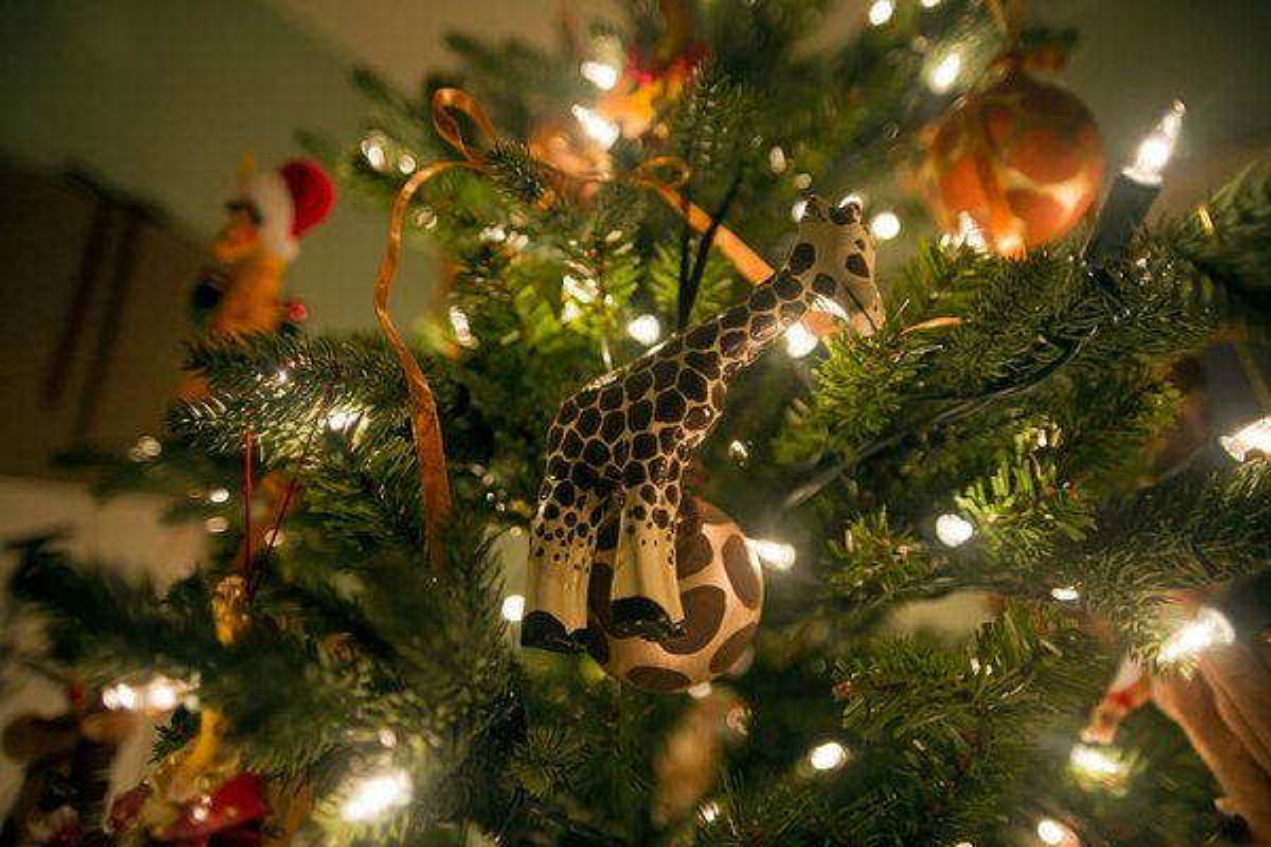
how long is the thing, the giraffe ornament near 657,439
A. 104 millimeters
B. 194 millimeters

A. 104 millimeters

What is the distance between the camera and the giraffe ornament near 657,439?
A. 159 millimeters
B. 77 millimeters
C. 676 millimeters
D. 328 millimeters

A. 159 millimeters

